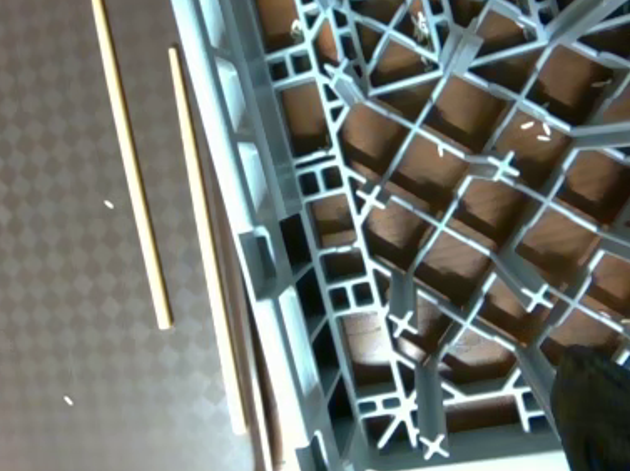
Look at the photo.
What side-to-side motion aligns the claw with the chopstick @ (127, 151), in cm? Left 9.5 cm
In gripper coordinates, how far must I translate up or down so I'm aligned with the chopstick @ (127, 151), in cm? Down 4.5 cm
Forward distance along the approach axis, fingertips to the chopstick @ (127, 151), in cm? 24.9 cm
